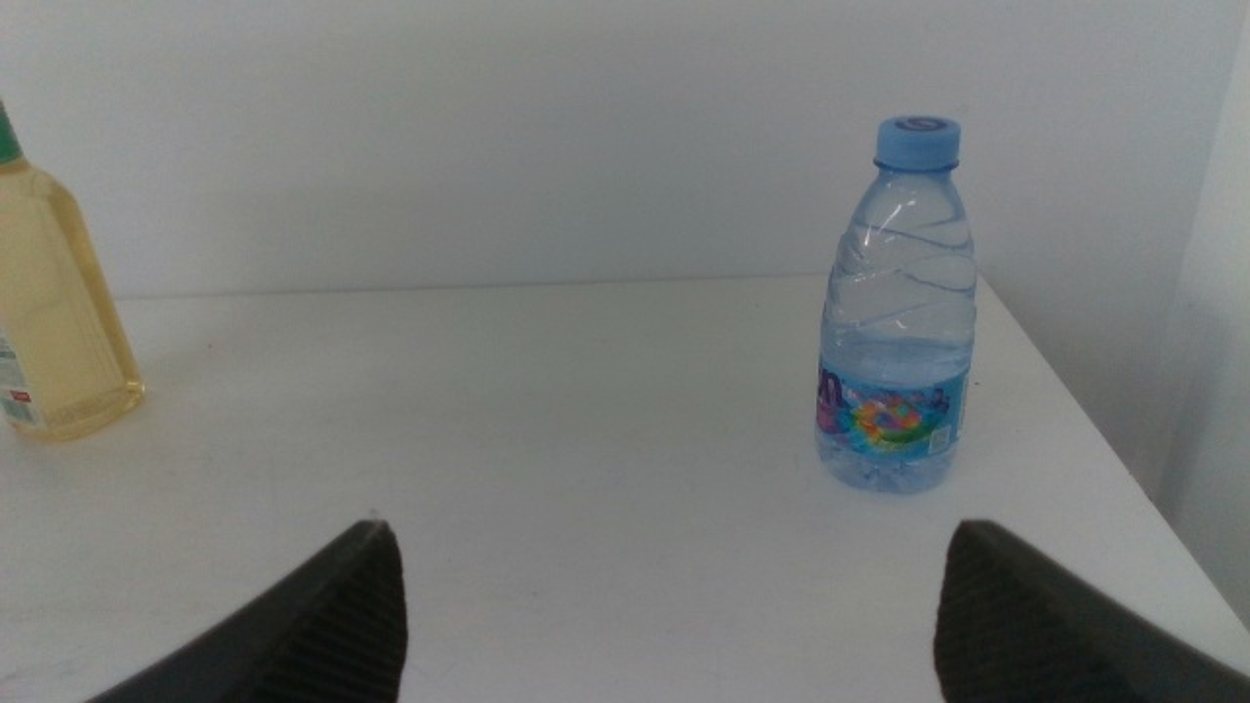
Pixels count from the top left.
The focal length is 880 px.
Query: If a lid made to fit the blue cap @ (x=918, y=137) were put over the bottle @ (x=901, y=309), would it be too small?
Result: Yes
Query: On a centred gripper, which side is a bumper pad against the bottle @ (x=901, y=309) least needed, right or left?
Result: Left
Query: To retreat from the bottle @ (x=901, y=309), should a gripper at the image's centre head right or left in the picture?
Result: Left
